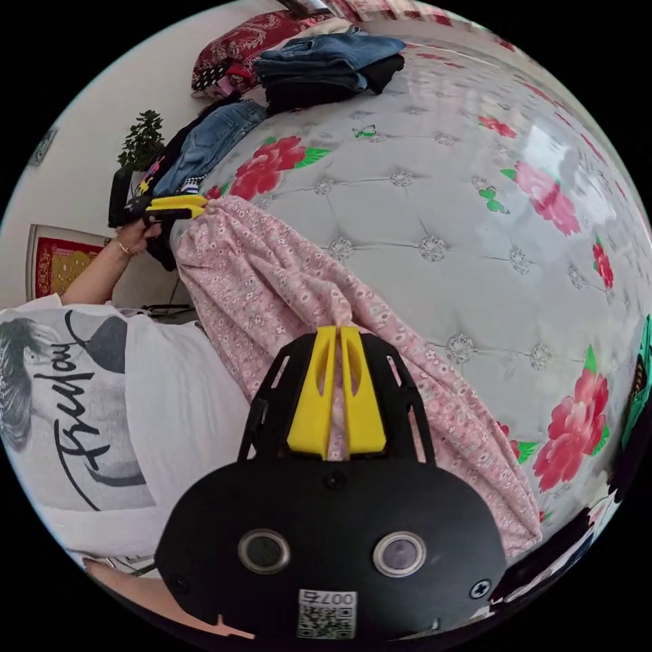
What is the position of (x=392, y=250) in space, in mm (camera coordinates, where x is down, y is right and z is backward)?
(-102, 85, -214)

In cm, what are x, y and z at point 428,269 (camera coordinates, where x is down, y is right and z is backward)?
(-7.5, 12.3, -19.8)

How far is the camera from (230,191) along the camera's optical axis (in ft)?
1.133

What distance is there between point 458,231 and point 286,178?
302 millimetres

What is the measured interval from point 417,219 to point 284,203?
0.702 feet

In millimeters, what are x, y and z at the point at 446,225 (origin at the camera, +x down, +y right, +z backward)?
(-135, 154, -187)

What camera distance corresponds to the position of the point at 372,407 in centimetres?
7.0

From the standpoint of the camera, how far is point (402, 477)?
43mm

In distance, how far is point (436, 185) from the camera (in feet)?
0.619

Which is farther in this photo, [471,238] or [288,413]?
[471,238]

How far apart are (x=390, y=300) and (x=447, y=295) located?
6.8 centimetres

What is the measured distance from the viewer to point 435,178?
188mm

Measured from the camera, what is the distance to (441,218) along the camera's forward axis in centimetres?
19.0

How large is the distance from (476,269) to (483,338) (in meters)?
0.080

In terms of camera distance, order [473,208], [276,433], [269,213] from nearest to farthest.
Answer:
1. [276,433]
2. [473,208]
3. [269,213]

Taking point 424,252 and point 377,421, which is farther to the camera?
point 424,252

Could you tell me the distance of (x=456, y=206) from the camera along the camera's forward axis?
0.180m

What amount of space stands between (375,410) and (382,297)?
0.174 m

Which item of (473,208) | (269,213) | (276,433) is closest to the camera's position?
(276,433)

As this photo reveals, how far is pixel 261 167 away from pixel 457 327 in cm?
47.6

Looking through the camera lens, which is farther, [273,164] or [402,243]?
[273,164]

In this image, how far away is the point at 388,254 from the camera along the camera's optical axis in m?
0.215

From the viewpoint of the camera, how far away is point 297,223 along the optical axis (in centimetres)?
26.5
